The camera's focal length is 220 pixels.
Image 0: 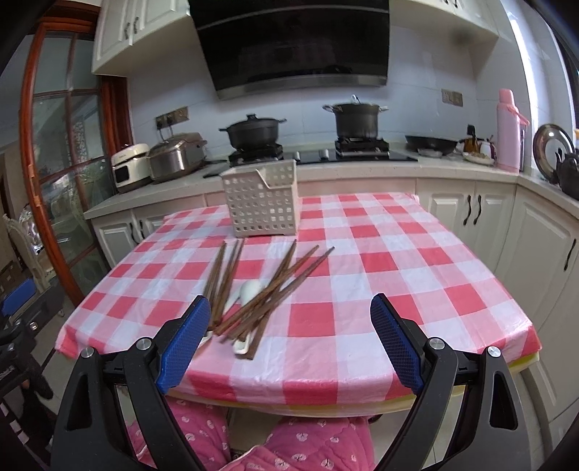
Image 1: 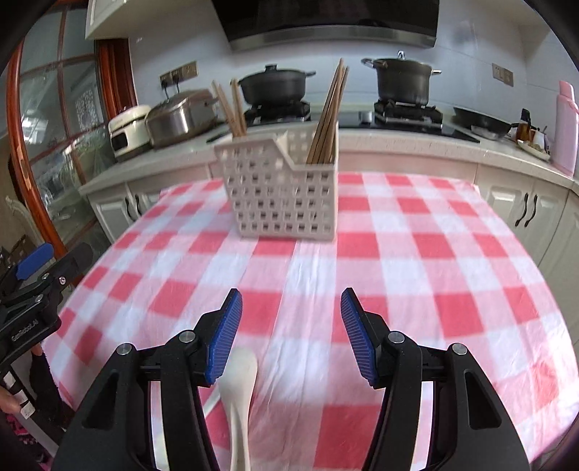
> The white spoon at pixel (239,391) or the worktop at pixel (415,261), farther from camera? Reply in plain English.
the worktop
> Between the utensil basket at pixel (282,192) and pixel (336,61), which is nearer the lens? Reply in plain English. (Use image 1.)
I'd say the utensil basket at pixel (282,192).
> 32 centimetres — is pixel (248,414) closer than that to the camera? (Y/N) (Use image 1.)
Y
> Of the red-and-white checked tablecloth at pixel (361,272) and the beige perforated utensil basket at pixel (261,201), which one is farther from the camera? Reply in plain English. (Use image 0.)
The beige perforated utensil basket lies farther out.
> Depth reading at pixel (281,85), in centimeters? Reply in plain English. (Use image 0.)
I'd estimate 94.3 centimetres.
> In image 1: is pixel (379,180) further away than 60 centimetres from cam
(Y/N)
N
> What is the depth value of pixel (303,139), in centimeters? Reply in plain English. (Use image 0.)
Roughly 116.0 centimetres from the viewpoint.
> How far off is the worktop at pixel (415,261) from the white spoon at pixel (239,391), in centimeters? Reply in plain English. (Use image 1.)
Close to 24.4 centimetres.
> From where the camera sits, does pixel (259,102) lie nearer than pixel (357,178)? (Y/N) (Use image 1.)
N
